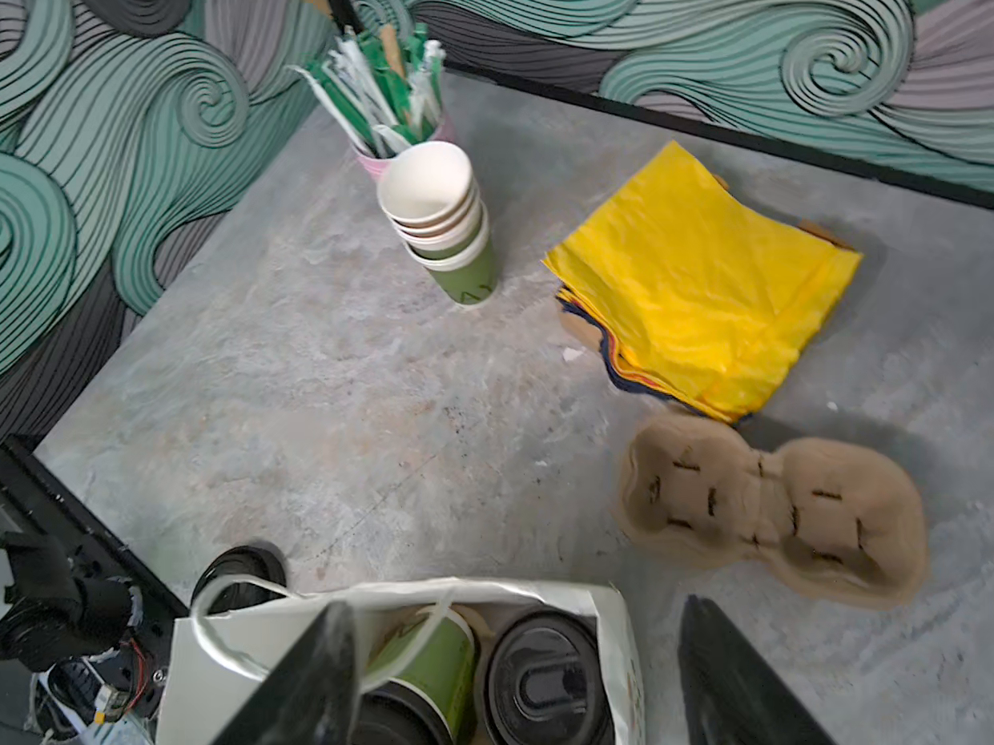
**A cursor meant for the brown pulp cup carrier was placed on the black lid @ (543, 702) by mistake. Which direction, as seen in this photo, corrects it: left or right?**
right

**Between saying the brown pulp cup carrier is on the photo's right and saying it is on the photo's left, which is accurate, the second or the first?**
the first

